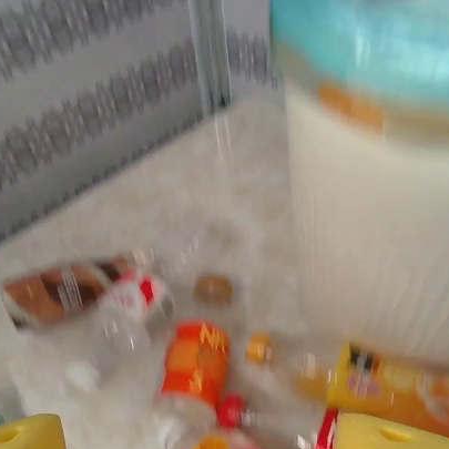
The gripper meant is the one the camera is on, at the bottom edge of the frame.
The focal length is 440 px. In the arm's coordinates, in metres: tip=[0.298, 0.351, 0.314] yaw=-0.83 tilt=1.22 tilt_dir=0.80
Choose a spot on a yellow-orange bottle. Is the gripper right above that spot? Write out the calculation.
Yellow-orange bottle: pixel (355, 379)
Going straight down, the gripper lands: below the image
Gap right in the image ~ 0.088 m
Gap up in the image ~ 0.135 m
Image right, in the arm's axes = (cos(yaw), sin(yaw)) = (cos(-0.83), sin(-0.83)) = (0.675, -0.738)
Image up, in the arm's axes = (-sin(yaw), cos(yaw)) = (0.738, 0.675)
Move = gap right * image right + gap up * image up = 0.088 * (0.675, -0.738) + 0.135 * (0.738, 0.675) = (0.159, 0.026) m
Goal = tip + move = (0.298, 0.351) + (0.159, 0.026) = (0.457, 0.377) m
Length of the move = sqrt(0.159**2 + 0.026**2) = 0.161 m
Lined up (within 0.02 m)? 0.161 >= 0.02, so no
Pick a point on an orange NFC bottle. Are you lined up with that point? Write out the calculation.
Orange NFC bottle: pixel (200, 348)
Going straight down, the gripper lands: below the image
Gap right in the image ~ -0.035 m
Gap up in the image ~ 0.175 m
Image right, in the arm's axes = (cos(yaw), sin(yaw)) = (cos(-0.83), sin(-0.83)) = (0.675, -0.738)
Image up, in the arm's axes = (-sin(yaw), cos(yaw)) = (0.738, 0.675)
Move = gap right * image right + gap up * image up = -0.035 * (0.675, -0.738) + 0.175 * (0.738, 0.675) = (0.106, 0.144) m
Goal = tip + move = (0.298, 0.351) + (0.106, 0.144) = (0.404, 0.495) m
Length of the move = sqrt(0.106**2 + 0.144**2) = 0.179 m
Lined up (within 0.02 m)? 0.179 >= 0.02, so no
